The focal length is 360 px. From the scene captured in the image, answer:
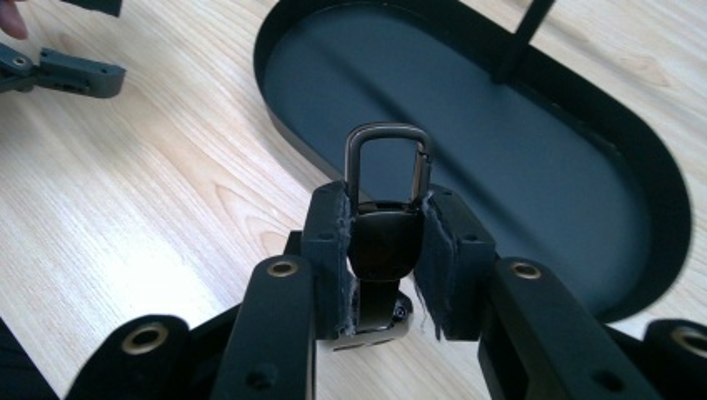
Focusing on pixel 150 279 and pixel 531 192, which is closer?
pixel 150 279

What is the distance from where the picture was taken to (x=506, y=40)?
24.8cm

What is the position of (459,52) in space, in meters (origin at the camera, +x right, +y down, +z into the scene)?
(0.081, -0.112, 0.274)

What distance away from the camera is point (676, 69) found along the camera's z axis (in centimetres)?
27.8

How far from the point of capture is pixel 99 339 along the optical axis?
0.20 metres

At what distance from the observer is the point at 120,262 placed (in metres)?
0.22

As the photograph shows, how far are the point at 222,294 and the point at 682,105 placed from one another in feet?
1.14

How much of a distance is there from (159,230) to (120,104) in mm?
104

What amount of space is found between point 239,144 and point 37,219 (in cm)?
13.4

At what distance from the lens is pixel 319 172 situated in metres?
0.24

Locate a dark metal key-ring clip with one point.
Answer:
[387,177]

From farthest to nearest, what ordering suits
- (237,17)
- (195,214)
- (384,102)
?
(237,17), (384,102), (195,214)

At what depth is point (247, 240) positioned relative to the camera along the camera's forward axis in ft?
0.74

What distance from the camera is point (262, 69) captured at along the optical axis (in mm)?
262

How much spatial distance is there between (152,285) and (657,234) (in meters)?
0.31

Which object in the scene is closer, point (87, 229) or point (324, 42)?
point (87, 229)

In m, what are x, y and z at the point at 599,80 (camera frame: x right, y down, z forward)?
(0.187, -0.090, 0.273)

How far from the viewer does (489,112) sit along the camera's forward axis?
0.26 metres
